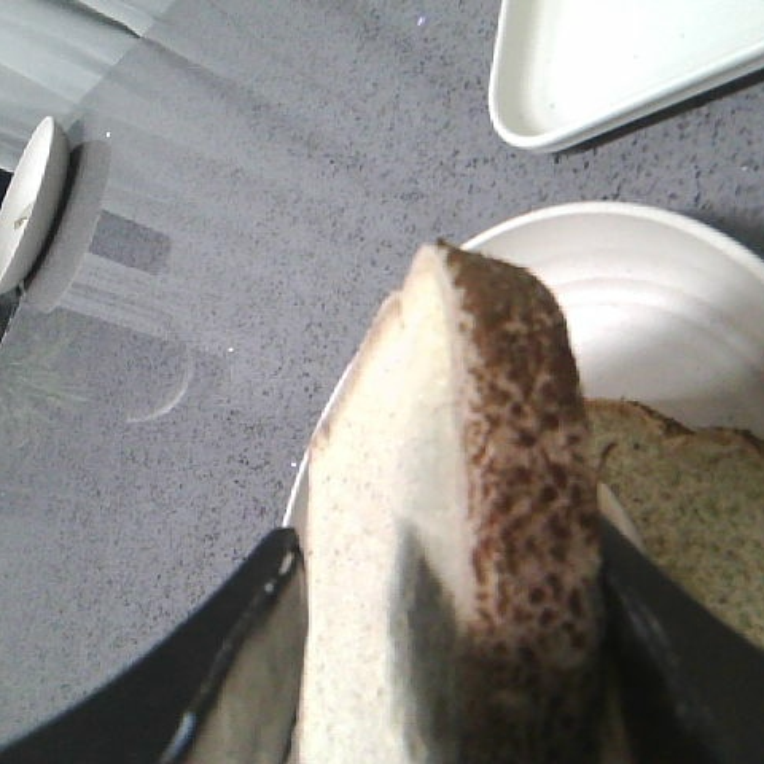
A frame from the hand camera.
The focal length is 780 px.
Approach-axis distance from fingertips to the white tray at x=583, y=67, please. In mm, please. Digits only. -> 183
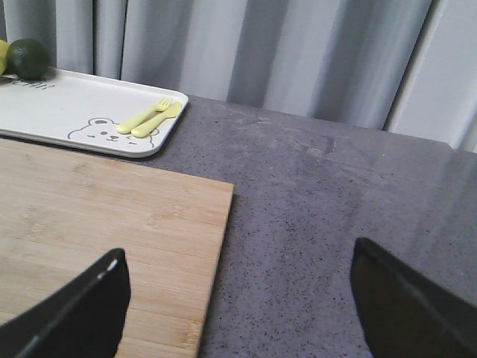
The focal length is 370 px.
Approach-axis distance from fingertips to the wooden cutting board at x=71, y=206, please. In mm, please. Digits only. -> 224
